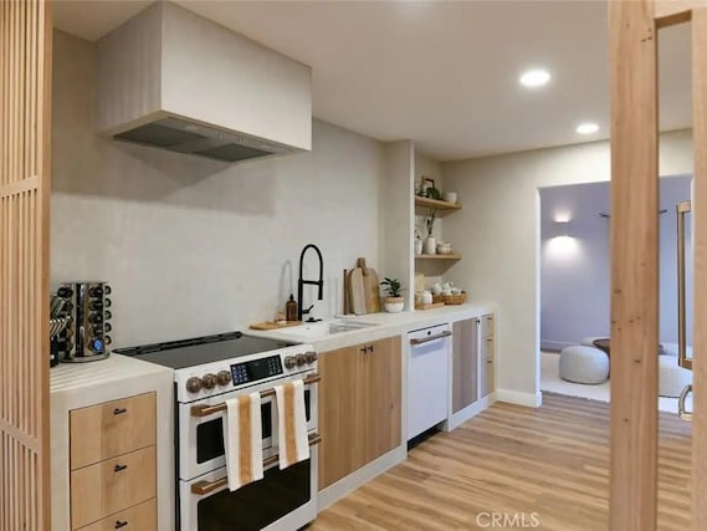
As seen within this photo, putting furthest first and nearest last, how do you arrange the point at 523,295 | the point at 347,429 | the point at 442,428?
the point at 523,295 → the point at 442,428 → the point at 347,429

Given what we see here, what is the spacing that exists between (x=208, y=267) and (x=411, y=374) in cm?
163

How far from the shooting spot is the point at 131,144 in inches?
92.1

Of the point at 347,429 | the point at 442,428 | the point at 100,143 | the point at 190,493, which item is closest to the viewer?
the point at 190,493

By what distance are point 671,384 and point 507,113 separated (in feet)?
10.8

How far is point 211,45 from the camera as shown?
6.63 ft

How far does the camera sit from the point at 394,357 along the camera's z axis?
314cm

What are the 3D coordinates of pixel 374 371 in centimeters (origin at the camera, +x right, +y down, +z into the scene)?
(14, 68, 296)

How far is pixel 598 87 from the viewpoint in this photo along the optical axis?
2749 mm

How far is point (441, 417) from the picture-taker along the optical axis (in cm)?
366

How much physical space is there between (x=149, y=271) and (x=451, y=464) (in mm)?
2312

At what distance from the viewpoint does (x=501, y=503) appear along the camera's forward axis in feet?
8.65

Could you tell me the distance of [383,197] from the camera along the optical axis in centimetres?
412

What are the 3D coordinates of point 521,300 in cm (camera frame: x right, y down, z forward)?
(164, 34, 445)

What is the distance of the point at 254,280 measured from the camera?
2.96 metres

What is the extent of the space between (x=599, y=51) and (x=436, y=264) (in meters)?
2.83

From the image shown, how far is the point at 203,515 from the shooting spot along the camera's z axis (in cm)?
193

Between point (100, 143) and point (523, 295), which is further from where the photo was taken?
point (523, 295)

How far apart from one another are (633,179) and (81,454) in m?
1.85

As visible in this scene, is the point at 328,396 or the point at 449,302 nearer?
the point at 328,396

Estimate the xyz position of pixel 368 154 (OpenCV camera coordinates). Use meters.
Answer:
(0.13, -0.96, 3.98)

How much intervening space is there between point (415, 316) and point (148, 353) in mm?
2042

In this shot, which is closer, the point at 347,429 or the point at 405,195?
the point at 347,429
